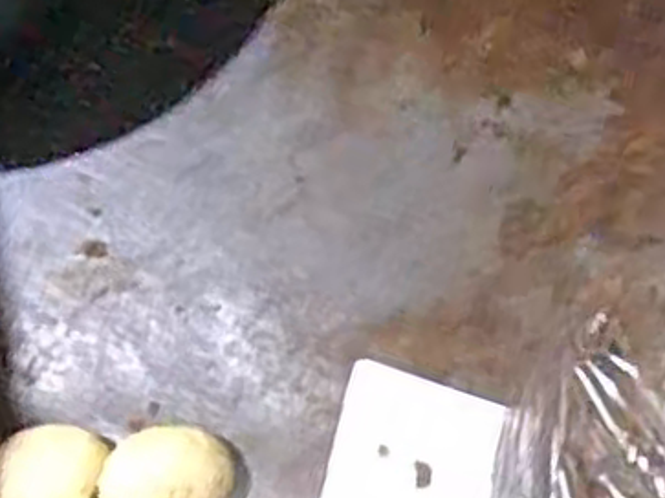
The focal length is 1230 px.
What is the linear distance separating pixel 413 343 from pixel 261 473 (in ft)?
0.349

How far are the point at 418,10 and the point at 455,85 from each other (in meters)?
0.057

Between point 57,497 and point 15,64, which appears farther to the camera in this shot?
point 15,64

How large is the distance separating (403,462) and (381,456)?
0.012 meters

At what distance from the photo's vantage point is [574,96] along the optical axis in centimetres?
72.0

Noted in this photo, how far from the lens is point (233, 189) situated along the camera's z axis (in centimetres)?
68.2

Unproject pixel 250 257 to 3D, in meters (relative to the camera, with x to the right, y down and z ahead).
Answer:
(-0.044, 0.005, 0.672)

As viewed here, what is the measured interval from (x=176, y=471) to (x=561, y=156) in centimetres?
27.8

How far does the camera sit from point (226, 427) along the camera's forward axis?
64.2 centimetres

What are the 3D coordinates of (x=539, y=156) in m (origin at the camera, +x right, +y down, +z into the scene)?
(0.119, -0.053, 0.699)

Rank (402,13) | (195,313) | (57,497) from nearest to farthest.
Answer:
(57,497) → (195,313) → (402,13)

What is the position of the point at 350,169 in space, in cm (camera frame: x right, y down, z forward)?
(1.1, -4.5, 69.0)

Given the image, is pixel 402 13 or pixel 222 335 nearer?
pixel 222 335

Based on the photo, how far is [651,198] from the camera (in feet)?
2.250

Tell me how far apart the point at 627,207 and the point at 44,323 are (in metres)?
0.326

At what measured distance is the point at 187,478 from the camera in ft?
2.026

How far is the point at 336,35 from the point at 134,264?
0.594 feet

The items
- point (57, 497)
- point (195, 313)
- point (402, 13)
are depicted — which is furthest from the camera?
point (402, 13)

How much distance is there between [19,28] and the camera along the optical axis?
2.219 ft

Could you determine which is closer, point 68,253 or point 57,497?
point 57,497

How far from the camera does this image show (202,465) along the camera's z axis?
623mm

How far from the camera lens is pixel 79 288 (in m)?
0.668

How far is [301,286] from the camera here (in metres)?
0.668
